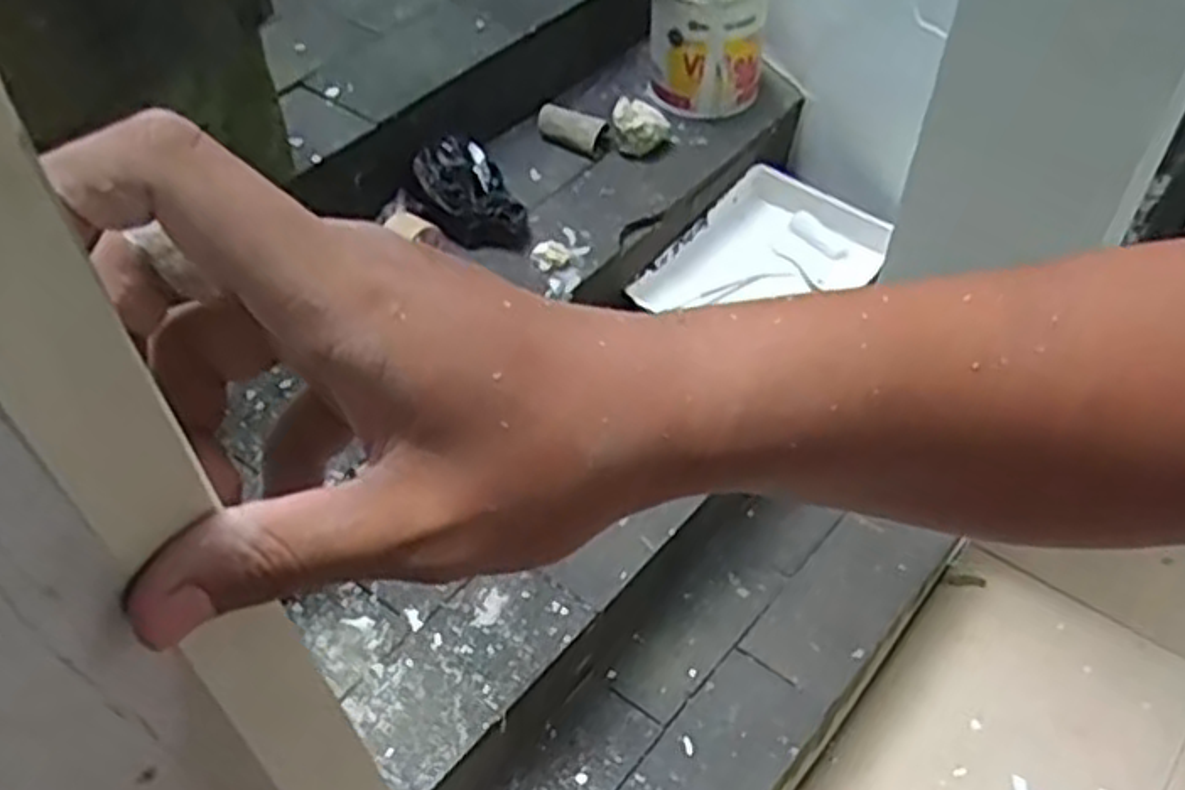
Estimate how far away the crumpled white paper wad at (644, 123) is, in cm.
156.4
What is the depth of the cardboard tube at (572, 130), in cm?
157.7
